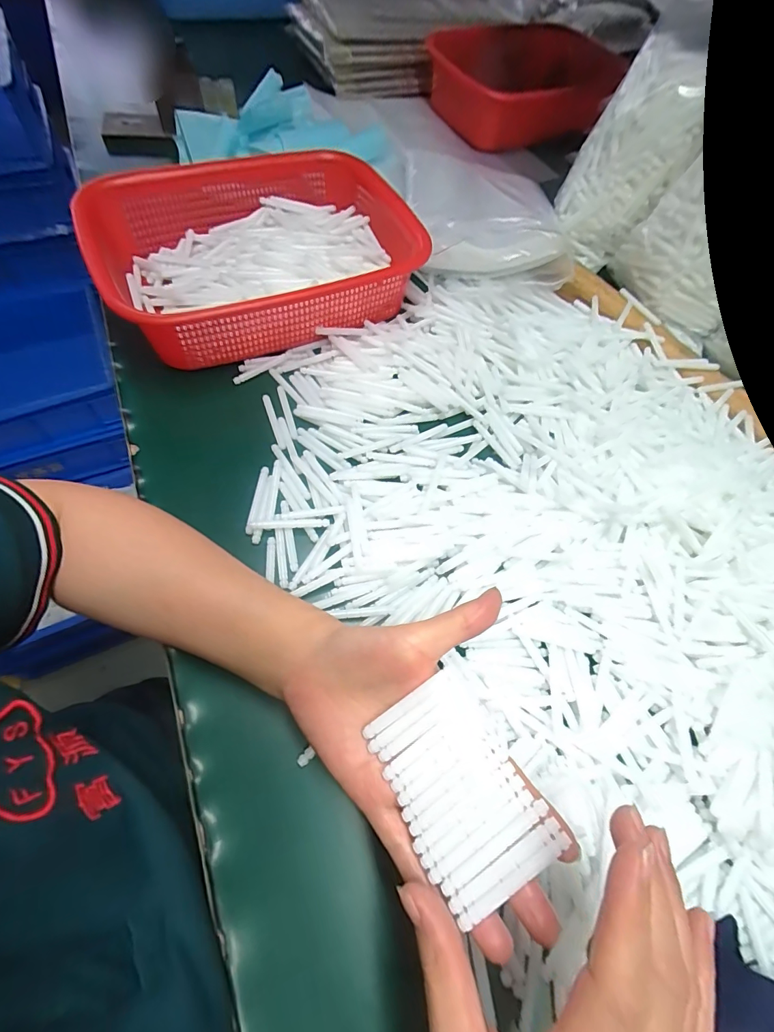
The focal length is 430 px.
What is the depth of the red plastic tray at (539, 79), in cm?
64.4
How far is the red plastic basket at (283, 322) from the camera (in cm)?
41.8
